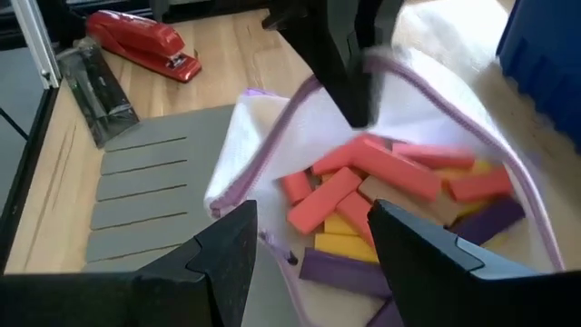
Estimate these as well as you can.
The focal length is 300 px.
[INFO] the purple block near (348, 273) relative to gripper: right 3.6 cm, down 11.2 cm, forward 9.8 cm
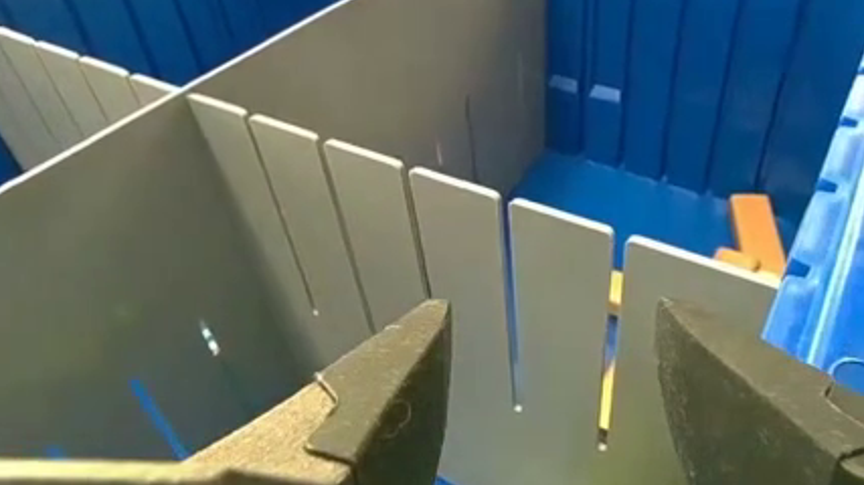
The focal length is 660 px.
[INFO] the bin near (606, 41) relative to gripper: right 4.5 cm, up 2.4 cm, forward 26.6 cm
